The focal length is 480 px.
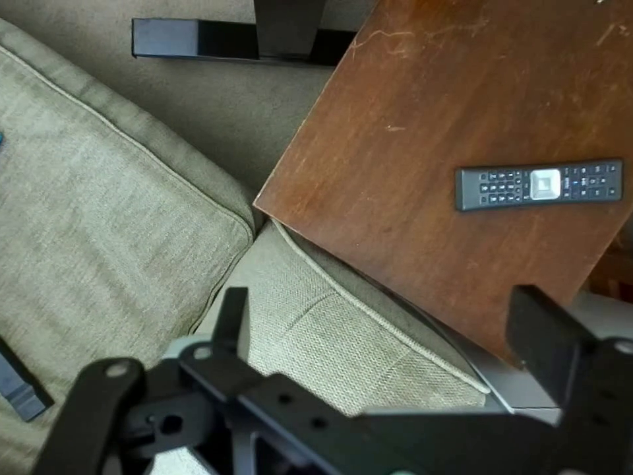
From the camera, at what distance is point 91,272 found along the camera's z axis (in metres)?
0.690

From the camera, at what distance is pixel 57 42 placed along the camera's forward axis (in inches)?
41.02

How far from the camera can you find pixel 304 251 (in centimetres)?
59.7

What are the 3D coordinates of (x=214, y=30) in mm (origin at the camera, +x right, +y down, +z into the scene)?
(-219, -445, 1029)

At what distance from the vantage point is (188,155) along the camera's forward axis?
28.55 inches

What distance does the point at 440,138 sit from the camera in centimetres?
57.8

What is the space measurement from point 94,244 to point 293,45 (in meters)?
0.576

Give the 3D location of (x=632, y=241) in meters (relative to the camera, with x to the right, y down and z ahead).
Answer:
(0.747, 0.010, 1.192)

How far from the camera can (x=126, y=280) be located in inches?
27.51

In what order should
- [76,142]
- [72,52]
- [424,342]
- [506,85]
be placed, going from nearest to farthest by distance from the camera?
[424,342], [506,85], [76,142], [72,52]

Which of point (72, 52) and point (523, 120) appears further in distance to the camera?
point (72, 52)

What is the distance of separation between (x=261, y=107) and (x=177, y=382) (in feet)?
3.509

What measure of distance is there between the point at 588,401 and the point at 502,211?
1.741ft

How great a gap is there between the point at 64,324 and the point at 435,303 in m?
0.528

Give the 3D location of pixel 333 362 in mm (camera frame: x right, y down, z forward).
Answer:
(17, 124, 480)

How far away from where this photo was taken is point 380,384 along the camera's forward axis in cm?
47.1

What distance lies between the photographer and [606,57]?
0.590 metres

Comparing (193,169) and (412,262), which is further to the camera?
(193,169)

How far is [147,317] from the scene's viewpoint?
713mm

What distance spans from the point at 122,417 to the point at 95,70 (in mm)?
1144

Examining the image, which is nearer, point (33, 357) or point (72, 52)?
point (33, 357)

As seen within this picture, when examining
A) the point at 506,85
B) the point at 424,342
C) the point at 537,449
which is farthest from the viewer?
the point at 506,85

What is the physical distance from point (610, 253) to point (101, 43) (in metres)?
1.256
